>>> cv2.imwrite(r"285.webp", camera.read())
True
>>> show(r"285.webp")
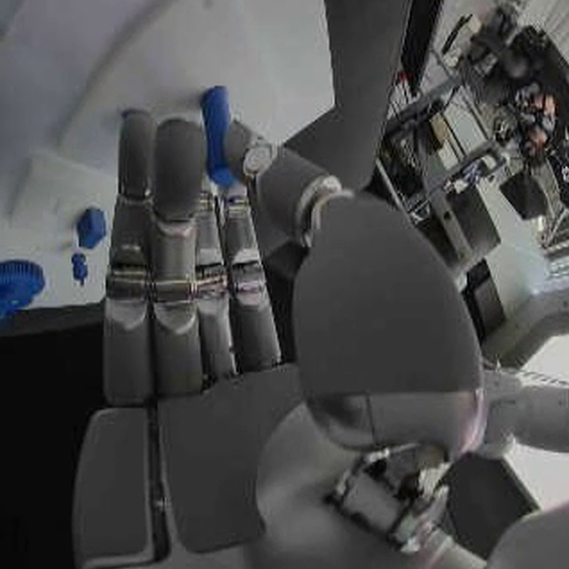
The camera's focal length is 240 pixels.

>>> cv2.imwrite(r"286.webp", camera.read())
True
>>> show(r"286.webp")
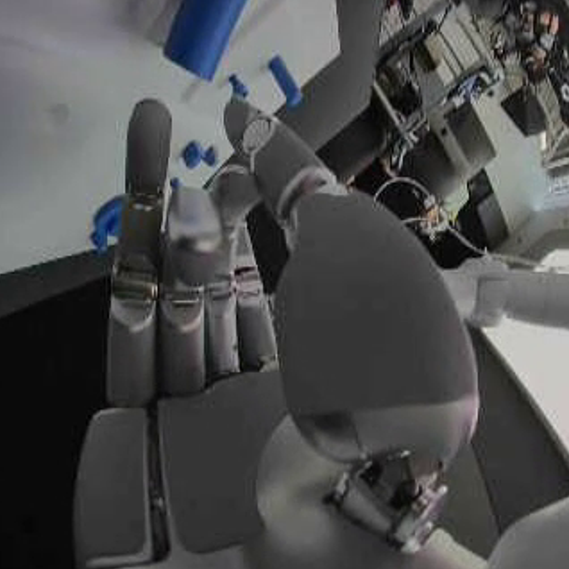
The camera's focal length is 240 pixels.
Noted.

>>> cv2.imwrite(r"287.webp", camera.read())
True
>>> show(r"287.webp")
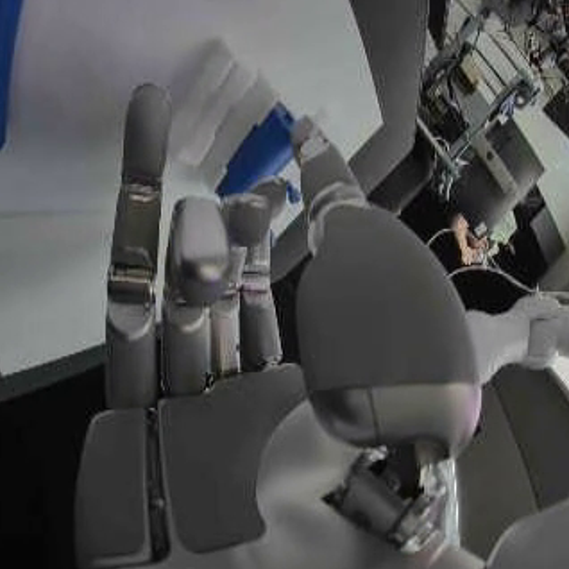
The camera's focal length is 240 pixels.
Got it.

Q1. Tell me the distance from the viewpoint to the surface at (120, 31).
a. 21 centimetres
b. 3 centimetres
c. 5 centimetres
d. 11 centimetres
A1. c

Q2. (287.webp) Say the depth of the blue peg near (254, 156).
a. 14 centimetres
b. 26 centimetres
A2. a

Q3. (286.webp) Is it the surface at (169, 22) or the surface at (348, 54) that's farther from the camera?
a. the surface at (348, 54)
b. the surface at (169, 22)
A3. a

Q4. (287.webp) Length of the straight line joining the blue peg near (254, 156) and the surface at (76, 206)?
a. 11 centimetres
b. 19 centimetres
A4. a

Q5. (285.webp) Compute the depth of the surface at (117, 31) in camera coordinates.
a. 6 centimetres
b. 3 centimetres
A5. a

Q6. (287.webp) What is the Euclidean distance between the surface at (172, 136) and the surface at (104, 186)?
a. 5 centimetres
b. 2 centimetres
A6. a

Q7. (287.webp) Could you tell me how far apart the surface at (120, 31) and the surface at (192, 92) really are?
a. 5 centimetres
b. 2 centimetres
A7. a

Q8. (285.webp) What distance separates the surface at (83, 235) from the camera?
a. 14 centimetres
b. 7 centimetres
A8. a

